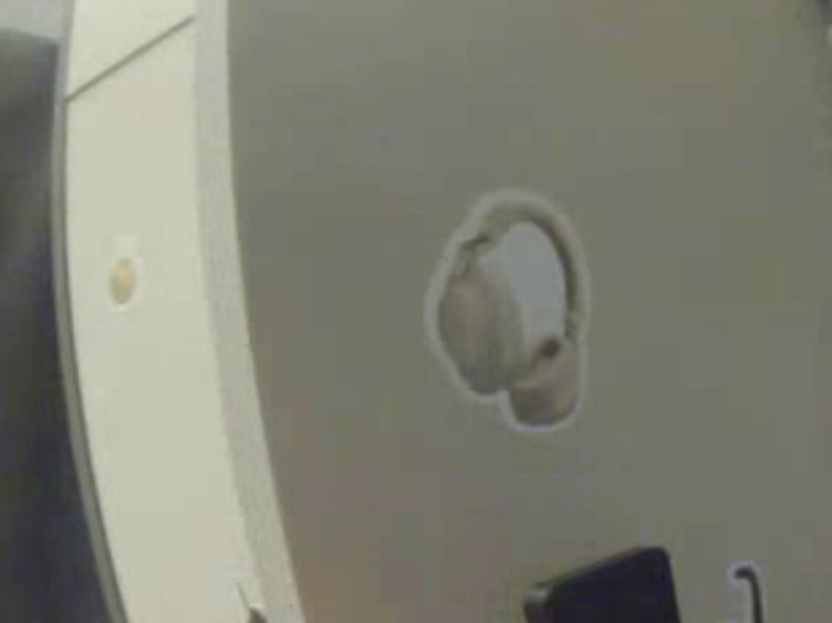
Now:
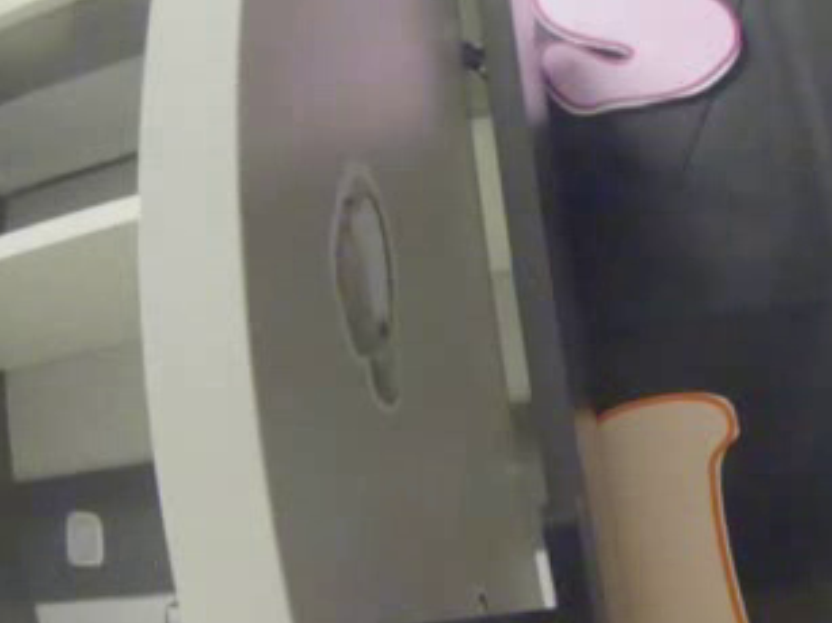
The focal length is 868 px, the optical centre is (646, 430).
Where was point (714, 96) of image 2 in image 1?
out of view
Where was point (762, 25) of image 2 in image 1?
out of view
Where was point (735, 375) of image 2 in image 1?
out of view
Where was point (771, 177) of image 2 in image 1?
out of view
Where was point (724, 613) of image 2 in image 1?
out of view
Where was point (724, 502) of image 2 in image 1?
out of view
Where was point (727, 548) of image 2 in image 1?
out of view
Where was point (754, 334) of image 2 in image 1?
out of view
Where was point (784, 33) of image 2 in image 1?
out of view
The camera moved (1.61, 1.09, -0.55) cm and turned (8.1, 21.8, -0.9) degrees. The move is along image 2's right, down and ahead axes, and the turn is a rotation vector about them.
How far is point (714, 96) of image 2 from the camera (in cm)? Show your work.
Match in image 1: out of view, so can't triangulate
Depth by eye ≈ 42.7 cm
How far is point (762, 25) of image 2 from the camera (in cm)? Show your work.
Match in image 1: out of view, so can't triangulate
Depth by eye ≈ 42.3 cm
